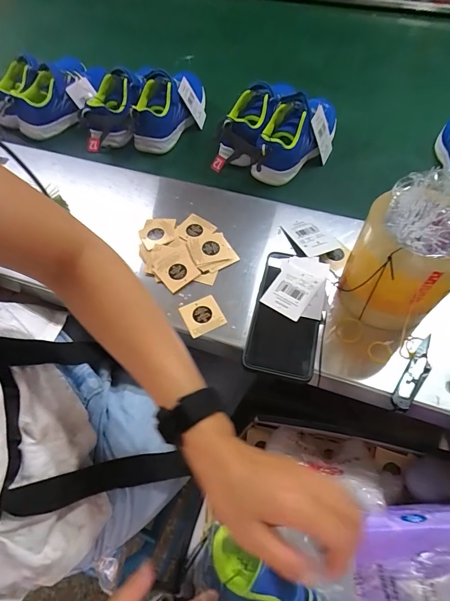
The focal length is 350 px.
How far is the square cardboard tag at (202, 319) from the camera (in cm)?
41.2
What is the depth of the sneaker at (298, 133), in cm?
55.6
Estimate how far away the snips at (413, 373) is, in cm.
36.8
